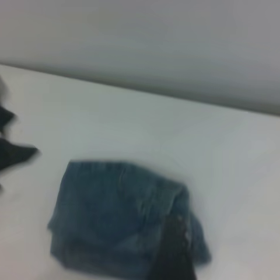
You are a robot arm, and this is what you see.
What is the depth value of the surface at column 156, row 98, in centimetres? Leave out the unit.

79.1

what depth is the plain grey wall seen at column 183, row 41 at
(Unit: centimetres) Leave out the unit.

68.7

I'd like the distance from the camera to the surface at column 239, row 142. (Unit: centimetres) Leave out the unit.

69.5

From this vantage point, how far off is the surface at column 7, row 194, in centimetres? Leave out the unit.

74.5

What is the depth value of the surface at column 246, row 254, in centimetres? Leave out the unit.

59.6

If I'm looking through this camera, how far away is the surface at column 96, row 237, in centimetres? Leave out the unit.

63.8

What's the camera depth reading for the surface at column 258, row 235, in centimetres? Leave out the unit.

60.6

